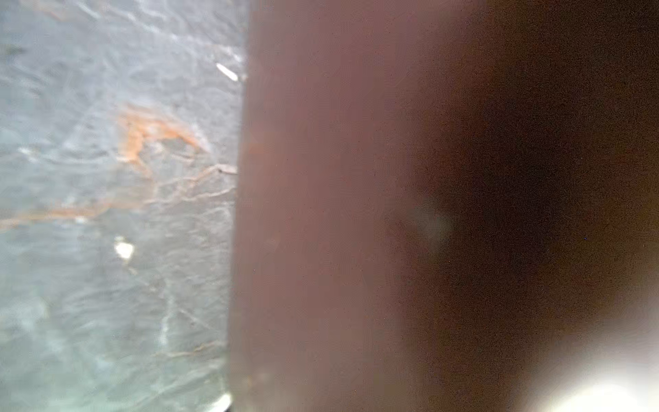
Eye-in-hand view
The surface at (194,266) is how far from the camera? Estimated at 7.1 centimetres.
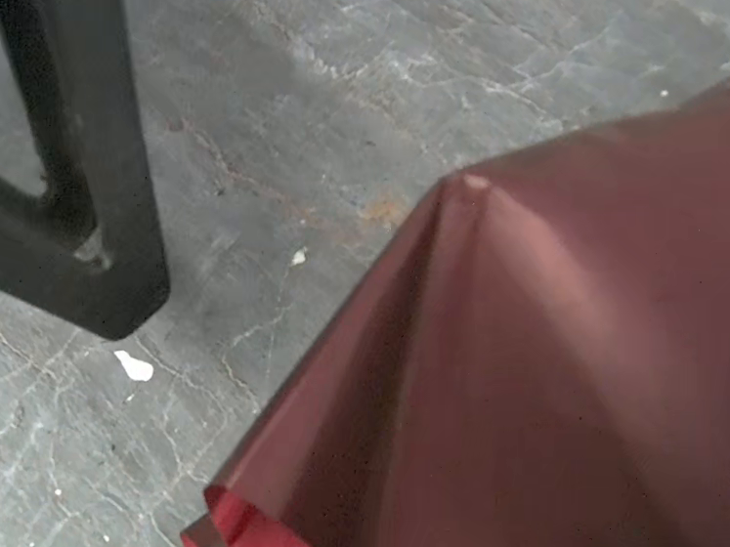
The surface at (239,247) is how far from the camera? Estimated at 18.5 centimetres.
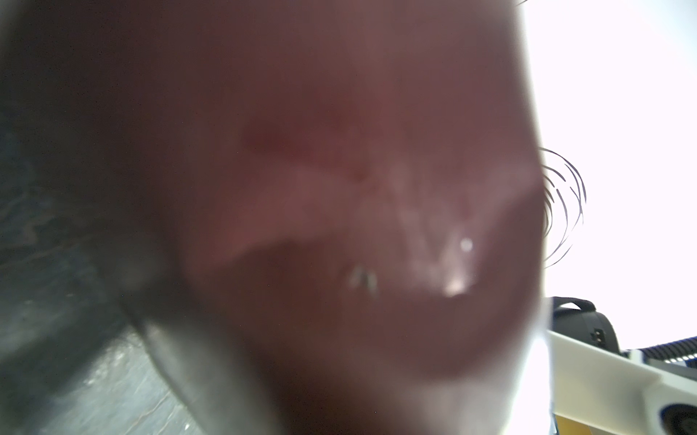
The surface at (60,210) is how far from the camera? Estimated at 6.7 centimetres.
